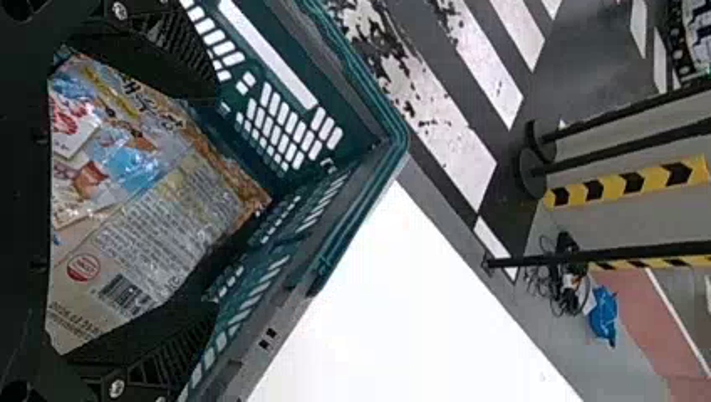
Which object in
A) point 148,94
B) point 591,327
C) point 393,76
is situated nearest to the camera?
point 148,94

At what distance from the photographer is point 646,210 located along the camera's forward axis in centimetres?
201.2

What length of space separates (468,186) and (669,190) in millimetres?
1061

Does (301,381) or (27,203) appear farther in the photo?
(301,381)

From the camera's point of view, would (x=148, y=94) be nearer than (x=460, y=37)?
Yes

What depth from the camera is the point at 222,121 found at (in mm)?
313

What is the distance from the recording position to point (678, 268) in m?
3.974

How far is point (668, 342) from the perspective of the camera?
3286 mm

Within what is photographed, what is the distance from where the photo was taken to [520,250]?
2.057m

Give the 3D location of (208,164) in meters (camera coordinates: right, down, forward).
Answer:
(-0.109, -0.026, 0.270)

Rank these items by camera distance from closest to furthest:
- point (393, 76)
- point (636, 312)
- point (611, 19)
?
point (393, 76), point (636, 312), point (611, 19)

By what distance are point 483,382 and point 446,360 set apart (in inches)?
3.07

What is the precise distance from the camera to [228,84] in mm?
281

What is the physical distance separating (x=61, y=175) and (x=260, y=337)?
154mm

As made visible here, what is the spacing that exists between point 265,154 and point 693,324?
534.5 centimetres

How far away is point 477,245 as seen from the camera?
5.873 feet

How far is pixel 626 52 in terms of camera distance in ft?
15.372

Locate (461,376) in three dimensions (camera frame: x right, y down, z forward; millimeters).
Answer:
(132, 221, 451)

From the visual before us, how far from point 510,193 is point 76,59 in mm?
2174

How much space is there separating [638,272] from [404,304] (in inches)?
146.37

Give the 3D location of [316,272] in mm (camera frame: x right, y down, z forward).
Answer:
(-19, 36, 178)

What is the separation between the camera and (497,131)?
7.098 feet

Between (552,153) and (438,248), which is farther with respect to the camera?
(552,153)
